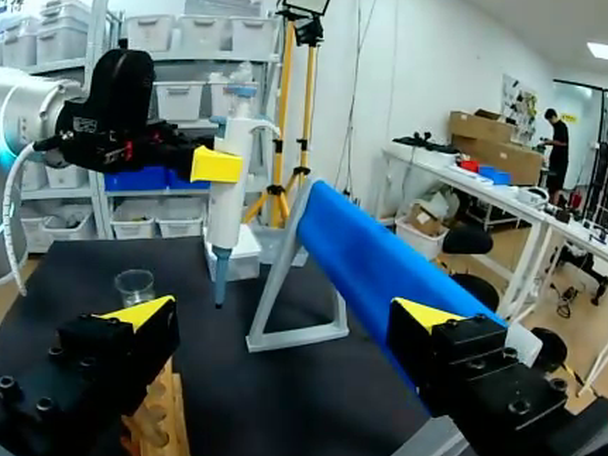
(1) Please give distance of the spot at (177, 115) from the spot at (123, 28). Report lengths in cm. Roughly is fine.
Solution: About 97 centimetres.
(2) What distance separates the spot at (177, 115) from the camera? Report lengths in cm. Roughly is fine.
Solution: Close to 149 centimetres.
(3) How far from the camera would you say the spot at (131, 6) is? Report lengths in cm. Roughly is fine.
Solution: It's about 148 centimetres away.
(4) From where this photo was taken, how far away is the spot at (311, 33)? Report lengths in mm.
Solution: Around 1649 millimetres.
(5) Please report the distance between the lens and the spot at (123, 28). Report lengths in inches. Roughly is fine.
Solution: 59 inches or so.
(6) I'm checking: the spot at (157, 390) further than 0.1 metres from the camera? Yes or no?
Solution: yes
